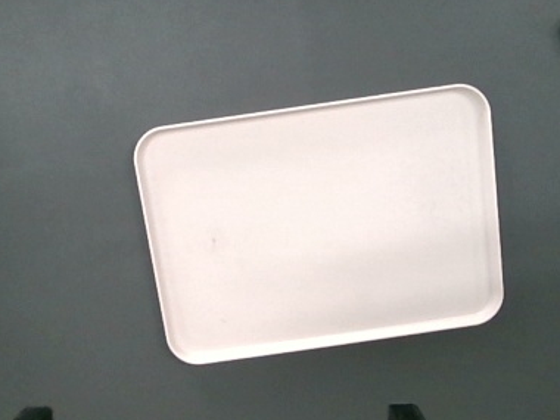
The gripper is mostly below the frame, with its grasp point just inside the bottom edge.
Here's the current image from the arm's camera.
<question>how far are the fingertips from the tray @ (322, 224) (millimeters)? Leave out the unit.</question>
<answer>441</answer>
